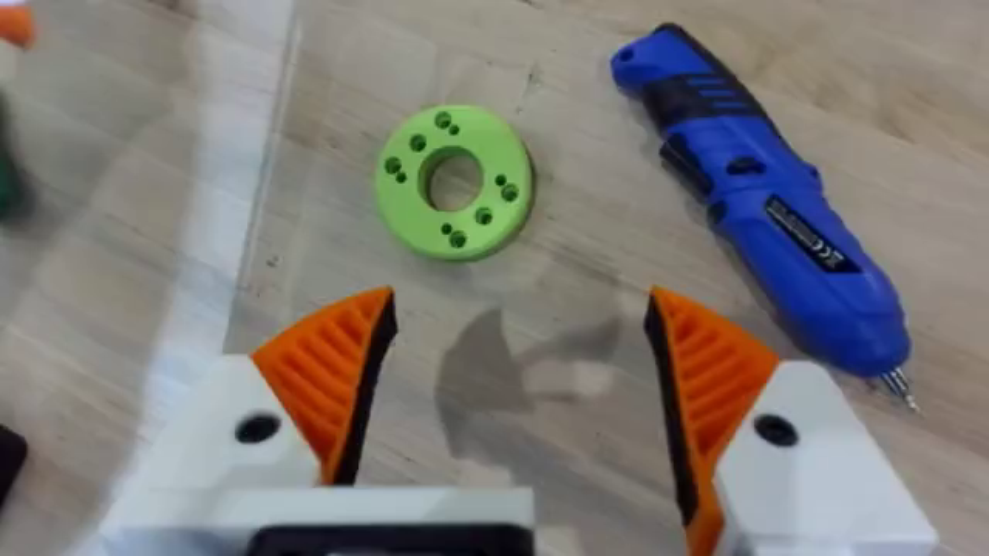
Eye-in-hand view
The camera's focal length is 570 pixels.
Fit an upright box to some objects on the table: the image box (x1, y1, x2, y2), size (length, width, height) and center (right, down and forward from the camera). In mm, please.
- green plastic ring: [376, 105, 533, 261], [87, 85, 20], [-22, -52, 322] mm

